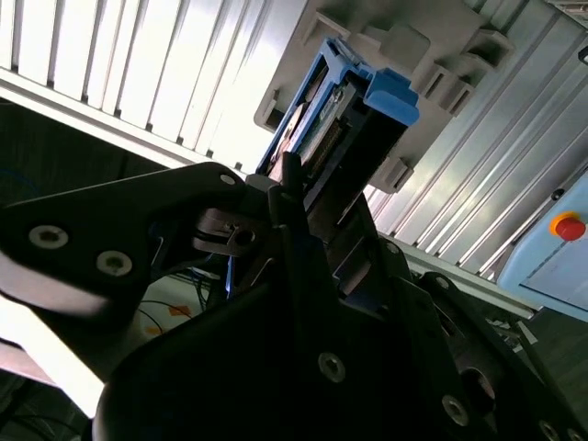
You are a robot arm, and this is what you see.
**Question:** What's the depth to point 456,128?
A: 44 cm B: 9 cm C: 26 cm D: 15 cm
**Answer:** A: 44 cm

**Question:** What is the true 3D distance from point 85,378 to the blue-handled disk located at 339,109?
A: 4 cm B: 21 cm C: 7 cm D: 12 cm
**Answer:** D: 12 cm

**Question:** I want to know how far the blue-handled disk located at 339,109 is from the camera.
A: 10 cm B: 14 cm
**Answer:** B: 14 cm

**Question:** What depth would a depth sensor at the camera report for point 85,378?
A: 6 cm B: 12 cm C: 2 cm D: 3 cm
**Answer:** A: 6 cm

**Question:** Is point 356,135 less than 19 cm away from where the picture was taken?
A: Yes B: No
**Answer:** A: Yes

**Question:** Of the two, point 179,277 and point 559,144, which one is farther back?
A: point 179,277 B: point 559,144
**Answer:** A: point 179,277

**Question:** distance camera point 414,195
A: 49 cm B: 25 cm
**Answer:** A: 49 cm

